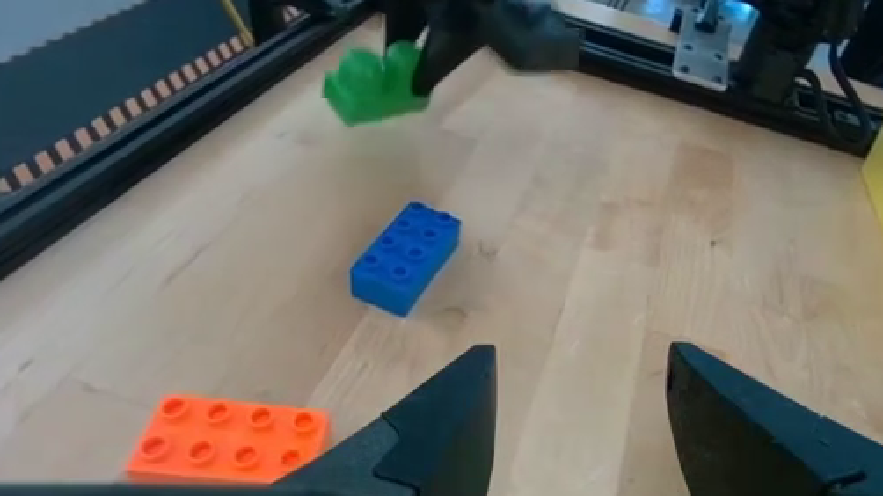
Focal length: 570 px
the blue block at pixel (405,255) end-to-end length:
64 mm.
the blue block at pixel (405,255) depth value:
292 mm.
estimated width of the blue block at pixel (405,255):
36 mm.
the orange block at pixel (226,440) ↔ the blue block at pixel (405,255) distance:
119 mm.
